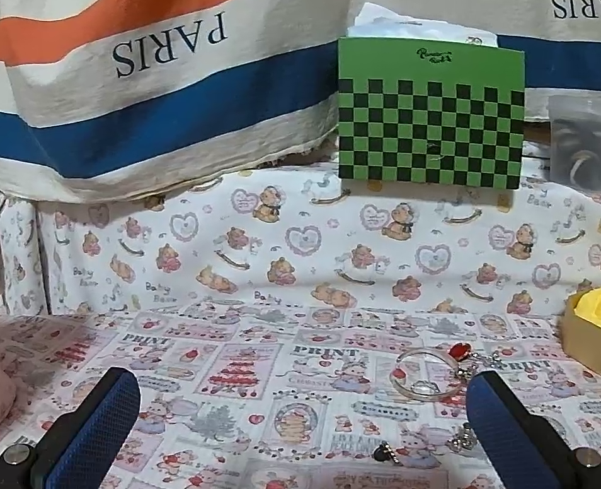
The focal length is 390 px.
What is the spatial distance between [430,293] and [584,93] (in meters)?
0.34

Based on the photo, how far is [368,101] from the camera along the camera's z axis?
324 mm

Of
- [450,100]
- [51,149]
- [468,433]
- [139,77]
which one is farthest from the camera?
[51,149]

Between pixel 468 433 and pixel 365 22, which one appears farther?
pixel 365 22

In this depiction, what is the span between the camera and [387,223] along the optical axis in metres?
0.37

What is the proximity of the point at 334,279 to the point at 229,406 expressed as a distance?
0.19 m

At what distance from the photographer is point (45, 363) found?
29.5 cm

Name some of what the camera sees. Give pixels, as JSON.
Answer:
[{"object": "bangle", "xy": [418, 375]}]

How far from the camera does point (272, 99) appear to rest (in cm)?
37.6

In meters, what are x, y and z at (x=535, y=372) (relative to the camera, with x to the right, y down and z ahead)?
(0.198, 0.106, 0.269)

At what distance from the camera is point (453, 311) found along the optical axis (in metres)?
0.39

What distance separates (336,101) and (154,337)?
12.80 inches

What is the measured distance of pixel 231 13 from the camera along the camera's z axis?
334mm

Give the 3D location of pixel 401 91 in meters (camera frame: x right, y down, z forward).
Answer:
(0.089, -0.135, 0.315)

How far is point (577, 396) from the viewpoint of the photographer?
0.747 ft

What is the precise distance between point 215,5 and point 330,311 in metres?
0.34

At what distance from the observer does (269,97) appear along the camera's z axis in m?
0.37
